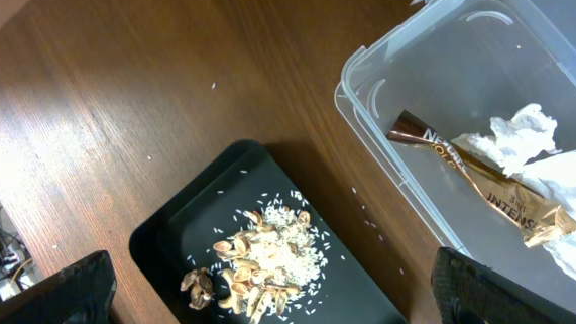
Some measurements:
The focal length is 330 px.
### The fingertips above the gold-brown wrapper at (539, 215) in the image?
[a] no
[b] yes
a

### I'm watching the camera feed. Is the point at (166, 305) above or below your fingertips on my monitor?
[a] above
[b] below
b

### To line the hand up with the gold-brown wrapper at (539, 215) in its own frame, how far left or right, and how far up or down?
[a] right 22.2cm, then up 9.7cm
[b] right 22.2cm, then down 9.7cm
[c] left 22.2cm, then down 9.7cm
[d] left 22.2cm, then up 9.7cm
b

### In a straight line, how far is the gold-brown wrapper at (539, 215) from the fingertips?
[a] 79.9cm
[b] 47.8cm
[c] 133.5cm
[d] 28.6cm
d

